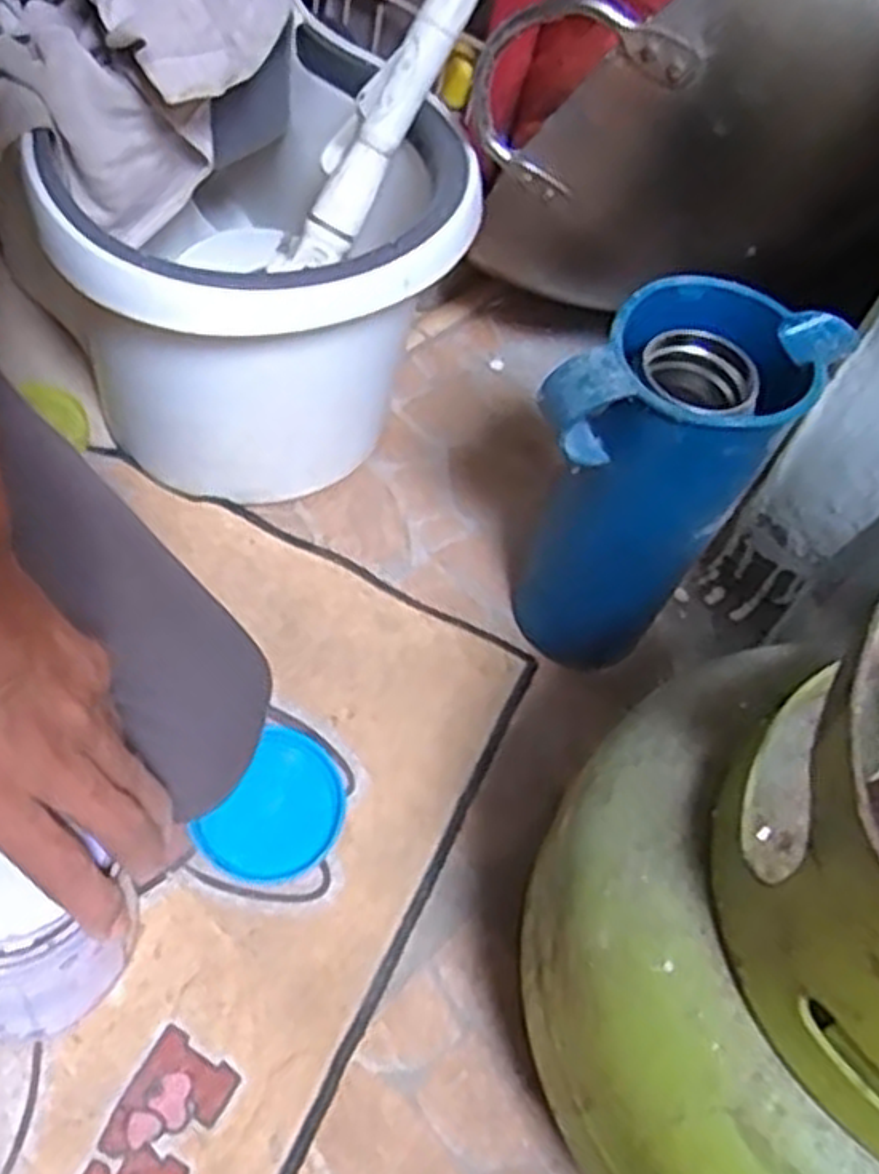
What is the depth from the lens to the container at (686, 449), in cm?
53.2
